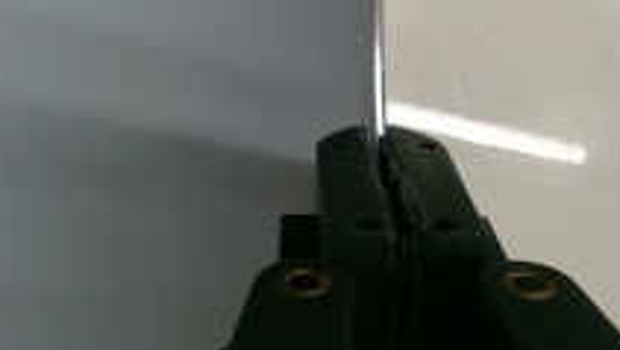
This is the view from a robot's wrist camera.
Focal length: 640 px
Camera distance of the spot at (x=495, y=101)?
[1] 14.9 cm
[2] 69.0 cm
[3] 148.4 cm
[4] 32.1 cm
[1]
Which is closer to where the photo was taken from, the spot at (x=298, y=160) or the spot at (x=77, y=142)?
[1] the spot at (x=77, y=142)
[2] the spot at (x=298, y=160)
[1]
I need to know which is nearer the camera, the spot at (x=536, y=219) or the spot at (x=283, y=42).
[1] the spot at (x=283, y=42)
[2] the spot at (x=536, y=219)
[2]
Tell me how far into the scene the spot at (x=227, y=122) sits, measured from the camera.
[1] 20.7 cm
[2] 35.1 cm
[1]
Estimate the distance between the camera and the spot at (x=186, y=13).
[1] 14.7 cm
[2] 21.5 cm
[2]
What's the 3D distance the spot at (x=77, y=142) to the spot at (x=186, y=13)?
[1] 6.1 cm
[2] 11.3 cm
[1]
